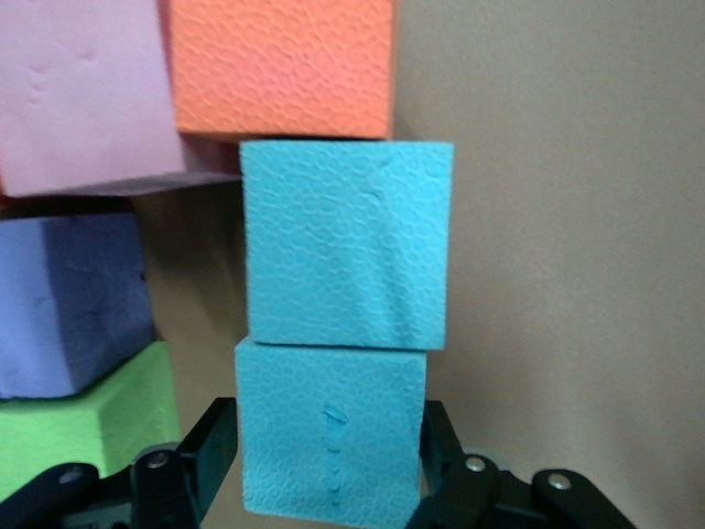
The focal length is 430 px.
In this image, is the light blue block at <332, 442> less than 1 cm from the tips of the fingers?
Nope.

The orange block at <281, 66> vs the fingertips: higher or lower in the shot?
Higher.

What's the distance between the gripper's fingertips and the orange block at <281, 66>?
About 0.127 m.

